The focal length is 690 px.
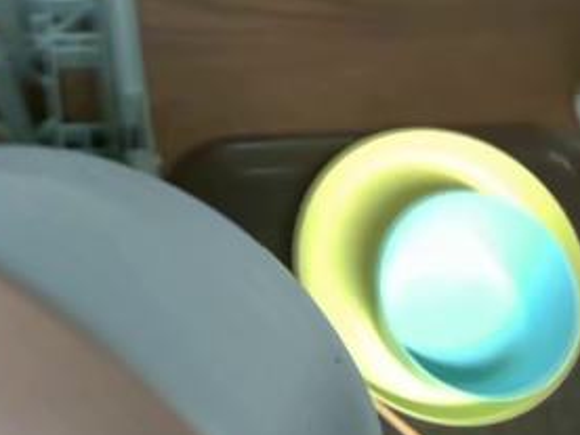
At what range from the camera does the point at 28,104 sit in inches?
16.25

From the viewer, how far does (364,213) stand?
1.373 ft

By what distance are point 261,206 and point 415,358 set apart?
5.00 inches

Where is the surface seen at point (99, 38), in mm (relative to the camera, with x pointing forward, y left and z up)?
(426, 109, 103)

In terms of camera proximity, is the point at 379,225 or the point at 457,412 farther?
the point at 379,225

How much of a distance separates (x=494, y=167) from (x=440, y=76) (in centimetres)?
8.8

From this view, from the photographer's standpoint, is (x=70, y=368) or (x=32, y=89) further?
(x=32, y=89)

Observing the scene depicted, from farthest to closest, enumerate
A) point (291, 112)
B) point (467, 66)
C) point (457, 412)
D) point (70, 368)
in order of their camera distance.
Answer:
point (467, 66) → point (291, 112) → point (457, 412) → point (70, 368)

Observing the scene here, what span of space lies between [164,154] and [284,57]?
0.356 ft

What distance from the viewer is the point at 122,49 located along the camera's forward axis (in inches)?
12.90

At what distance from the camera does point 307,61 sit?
1.548 feet

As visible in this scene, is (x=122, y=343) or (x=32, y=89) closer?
(x=122, y=343)

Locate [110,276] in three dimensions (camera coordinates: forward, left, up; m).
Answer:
(0.069, 0.017, -0.006)

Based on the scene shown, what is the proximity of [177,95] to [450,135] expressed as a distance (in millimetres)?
173

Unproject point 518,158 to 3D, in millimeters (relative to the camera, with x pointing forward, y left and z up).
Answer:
(464, -159, 41)

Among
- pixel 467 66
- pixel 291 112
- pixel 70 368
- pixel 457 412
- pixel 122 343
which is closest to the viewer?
pixel 122 343

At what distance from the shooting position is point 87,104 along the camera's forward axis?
16.39 inches

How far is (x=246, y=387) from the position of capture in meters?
0.07

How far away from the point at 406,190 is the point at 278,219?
8.4 centimetres

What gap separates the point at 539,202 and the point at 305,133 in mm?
158

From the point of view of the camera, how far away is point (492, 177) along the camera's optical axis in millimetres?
437

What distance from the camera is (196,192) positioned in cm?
41.1

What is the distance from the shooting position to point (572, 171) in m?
0.47
